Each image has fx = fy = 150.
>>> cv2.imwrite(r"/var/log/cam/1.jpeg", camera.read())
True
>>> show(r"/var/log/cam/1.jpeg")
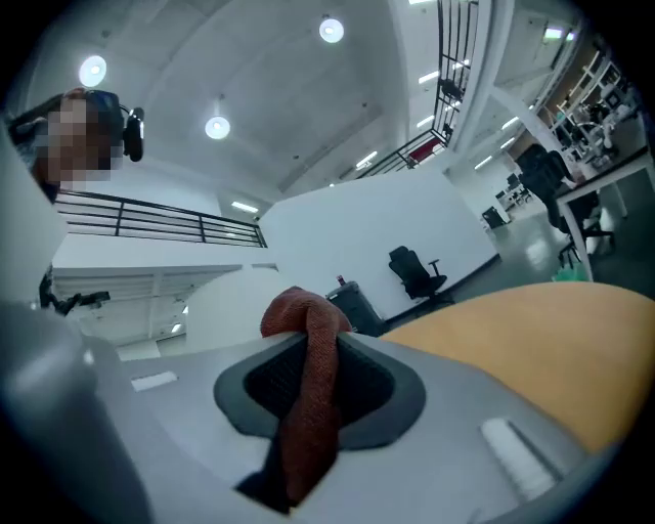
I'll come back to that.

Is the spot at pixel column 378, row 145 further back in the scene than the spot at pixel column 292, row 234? Yes
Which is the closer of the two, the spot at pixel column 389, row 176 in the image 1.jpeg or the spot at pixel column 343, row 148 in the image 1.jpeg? The spot at pixel column 389, row 176 in the image 1.jpeg
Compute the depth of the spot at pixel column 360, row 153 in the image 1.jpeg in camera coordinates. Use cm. 603 centimetres
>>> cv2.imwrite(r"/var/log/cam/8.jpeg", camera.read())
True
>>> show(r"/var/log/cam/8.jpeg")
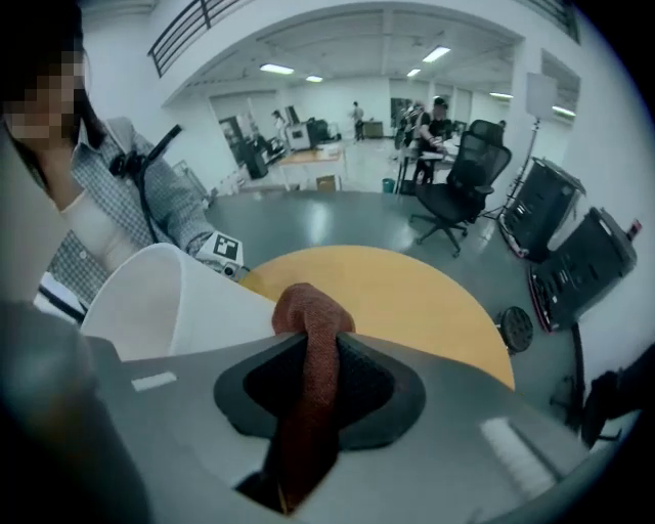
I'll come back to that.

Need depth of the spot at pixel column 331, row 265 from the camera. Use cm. 48 centimetres
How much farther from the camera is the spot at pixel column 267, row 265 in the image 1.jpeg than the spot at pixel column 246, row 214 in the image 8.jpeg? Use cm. 108 centimetres
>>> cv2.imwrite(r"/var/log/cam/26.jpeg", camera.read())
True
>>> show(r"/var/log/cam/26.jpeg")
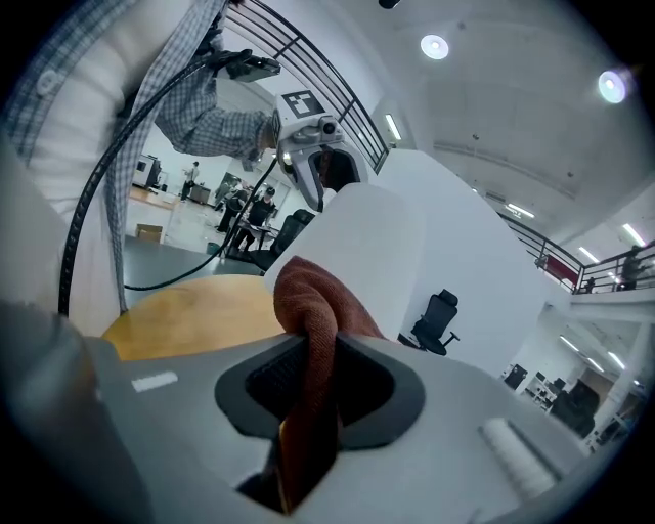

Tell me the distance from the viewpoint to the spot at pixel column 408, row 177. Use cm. 272 centimetres
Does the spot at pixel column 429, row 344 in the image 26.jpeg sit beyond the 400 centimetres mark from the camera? No
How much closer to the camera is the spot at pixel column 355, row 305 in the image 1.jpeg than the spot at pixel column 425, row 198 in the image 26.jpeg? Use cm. 38 centimetres
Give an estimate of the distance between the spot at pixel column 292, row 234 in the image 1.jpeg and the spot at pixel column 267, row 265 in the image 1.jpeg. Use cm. 88 centimetres
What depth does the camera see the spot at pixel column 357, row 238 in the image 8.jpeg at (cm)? 157 centimetres
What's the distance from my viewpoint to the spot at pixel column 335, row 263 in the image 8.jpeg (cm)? 48 centimetres
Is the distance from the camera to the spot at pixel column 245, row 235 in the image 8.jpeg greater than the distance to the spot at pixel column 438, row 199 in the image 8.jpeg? Yes
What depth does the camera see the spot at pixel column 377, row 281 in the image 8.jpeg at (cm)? 42 centimetres
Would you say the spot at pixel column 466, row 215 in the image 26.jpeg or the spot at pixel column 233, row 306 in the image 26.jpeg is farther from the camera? The spot at pixel column 466, row 215 in the image 26.jpeg
